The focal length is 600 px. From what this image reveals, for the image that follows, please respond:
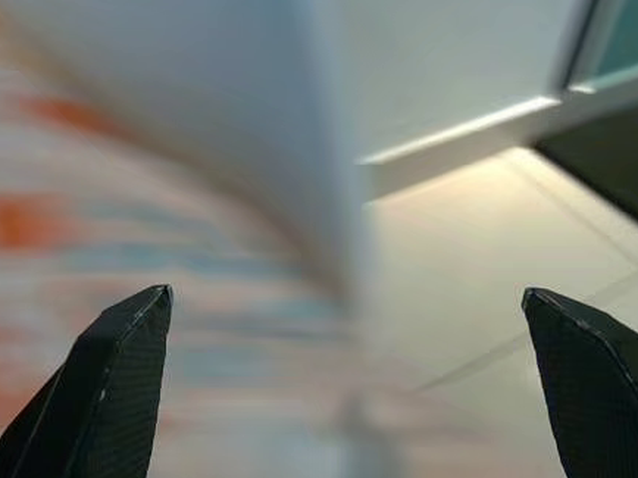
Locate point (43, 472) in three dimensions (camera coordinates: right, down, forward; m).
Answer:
(-0.031, 0.027, 0.067)

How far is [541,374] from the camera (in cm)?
11.3

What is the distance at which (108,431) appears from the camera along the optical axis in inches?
3.07

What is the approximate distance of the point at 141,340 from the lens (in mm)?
96

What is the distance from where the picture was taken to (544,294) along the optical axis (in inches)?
4.27

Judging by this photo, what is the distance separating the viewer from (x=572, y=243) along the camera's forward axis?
95.2 centimetres

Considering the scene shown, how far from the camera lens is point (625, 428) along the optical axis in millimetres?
81

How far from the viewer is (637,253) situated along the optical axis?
96.4 cm

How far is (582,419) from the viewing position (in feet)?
0.30

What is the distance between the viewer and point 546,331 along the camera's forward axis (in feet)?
0.34
